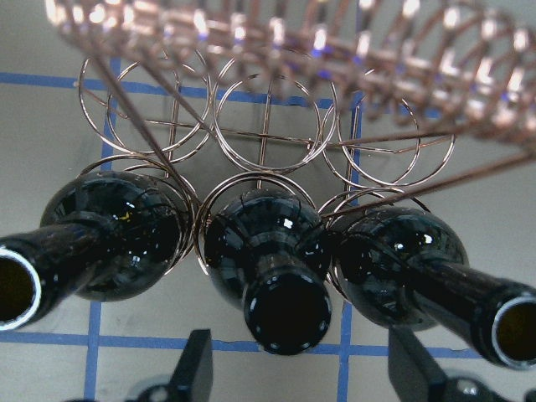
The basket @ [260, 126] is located 0.254m from the end effector's fingertips.
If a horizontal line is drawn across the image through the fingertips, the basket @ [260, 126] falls above it.
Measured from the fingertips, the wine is 0.054m away.
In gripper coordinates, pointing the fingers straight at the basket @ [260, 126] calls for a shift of 0.021m left and 0.111m up.
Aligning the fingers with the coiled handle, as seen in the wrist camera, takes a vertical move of 0.092m up.
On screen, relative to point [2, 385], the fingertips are higher.
